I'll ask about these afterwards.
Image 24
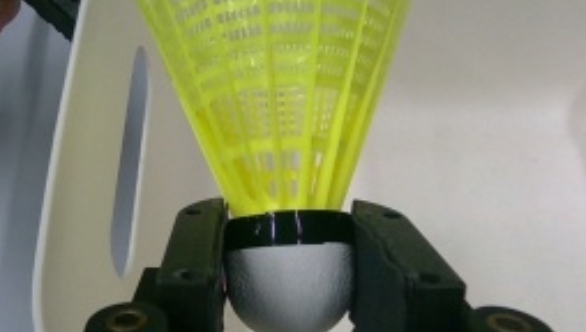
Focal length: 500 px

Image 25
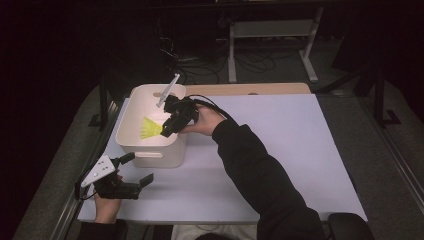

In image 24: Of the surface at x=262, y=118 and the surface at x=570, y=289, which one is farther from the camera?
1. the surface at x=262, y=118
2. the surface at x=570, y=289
2
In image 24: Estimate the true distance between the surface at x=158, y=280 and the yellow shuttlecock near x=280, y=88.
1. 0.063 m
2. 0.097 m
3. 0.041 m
3
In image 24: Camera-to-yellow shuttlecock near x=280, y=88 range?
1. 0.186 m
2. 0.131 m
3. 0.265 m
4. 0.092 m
4
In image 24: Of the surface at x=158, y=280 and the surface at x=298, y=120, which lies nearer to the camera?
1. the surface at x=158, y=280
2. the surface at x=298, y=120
1
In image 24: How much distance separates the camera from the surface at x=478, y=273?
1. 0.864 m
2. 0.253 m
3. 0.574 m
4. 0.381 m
2
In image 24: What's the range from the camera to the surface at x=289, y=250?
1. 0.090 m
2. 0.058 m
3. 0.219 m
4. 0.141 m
1
